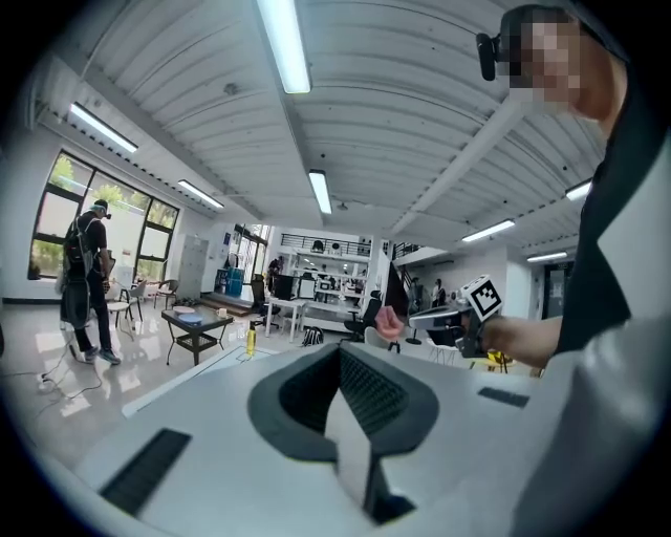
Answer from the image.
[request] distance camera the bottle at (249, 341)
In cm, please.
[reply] About 79.9 centimetres
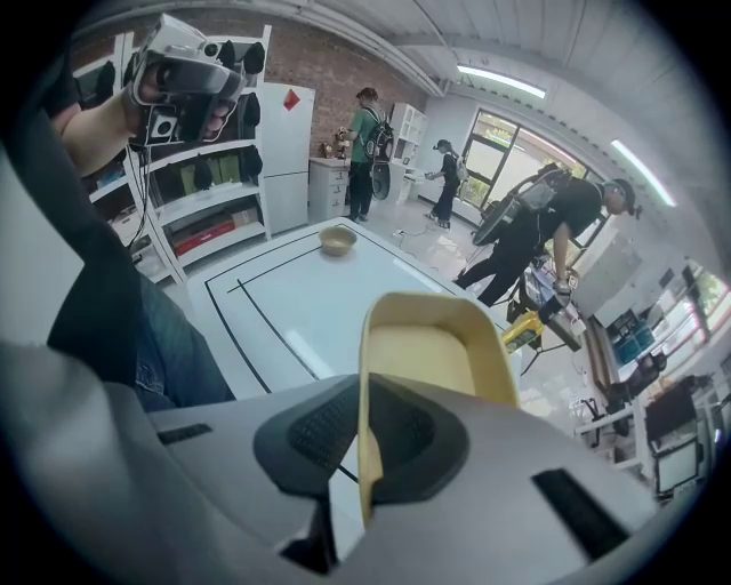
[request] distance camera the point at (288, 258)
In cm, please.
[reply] About 46.0 centimetres
